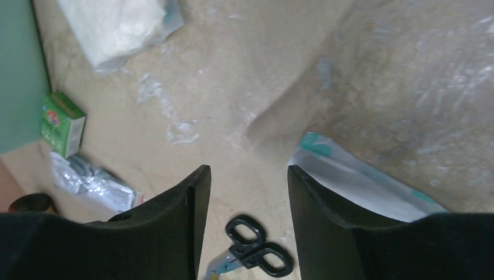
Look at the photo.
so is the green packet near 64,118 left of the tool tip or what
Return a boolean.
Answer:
True
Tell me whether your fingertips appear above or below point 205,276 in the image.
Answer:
In the image, the fingertips are above point 205,276.
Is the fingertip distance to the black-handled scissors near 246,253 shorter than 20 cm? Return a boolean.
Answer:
True
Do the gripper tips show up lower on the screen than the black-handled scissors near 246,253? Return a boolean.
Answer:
False.
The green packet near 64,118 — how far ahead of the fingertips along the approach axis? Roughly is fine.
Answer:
The green packet near 64,118 is 0.07 m ahead.
